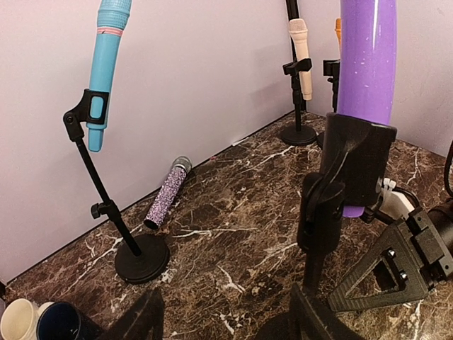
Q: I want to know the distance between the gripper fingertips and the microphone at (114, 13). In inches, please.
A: 12.9 in
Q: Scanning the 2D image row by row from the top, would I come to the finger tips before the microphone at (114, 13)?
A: no
